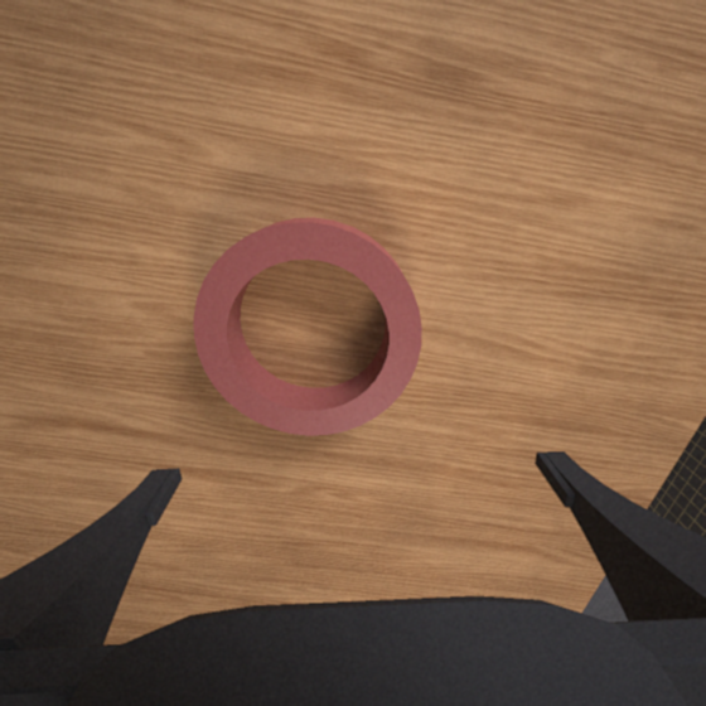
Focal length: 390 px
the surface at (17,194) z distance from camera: 17.8 centimeters
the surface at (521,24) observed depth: 15.4 centimeters
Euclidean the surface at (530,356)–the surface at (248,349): 15.3 centimeters
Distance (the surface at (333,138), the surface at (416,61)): 4.4 centimeters
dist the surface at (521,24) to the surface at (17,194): 23.0 centimeters
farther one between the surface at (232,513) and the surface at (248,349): the surface at (232,513)
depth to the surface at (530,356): 21.2 centimeters
